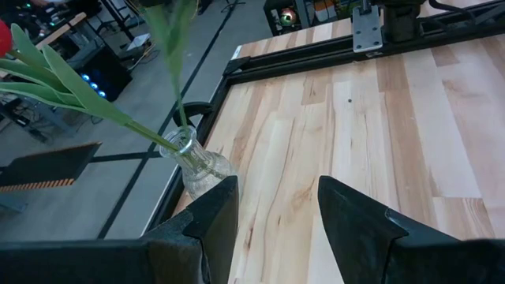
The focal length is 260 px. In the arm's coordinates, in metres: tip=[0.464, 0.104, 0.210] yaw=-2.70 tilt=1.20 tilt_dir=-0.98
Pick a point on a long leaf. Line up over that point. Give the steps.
Long leaf: pixel (28, 50)
Where the gripper would land: below the image
Offset right in the image ~ -0.176 m
Offset up in the image ~ 0.131 m
Image right, in the arm's axes = (cos(yaw), sin(yaw)) = (cos(-2.70), sin(-2.70)) = (-0.904, -0.427)
Image up, in the arm's axes = (-sin(yaw), cos(yaw)) = (0.427, -0.904)
Move = offset right * image right + offset up * image up = -0.176 * (-0.904, -0.427) + 0.131 * (0.427, -0.904) = (0.215, -0.043) m
New position = tip + move = (0.464, 0.104) + (0.215, -0.043) = (0.679, 0.061) m
Length of the move = sqrt(0.215**2 + (-0.043)**2) = 0.219 m
Already lined up (within 0.02 m)? 0.219 >= 0.02, so no
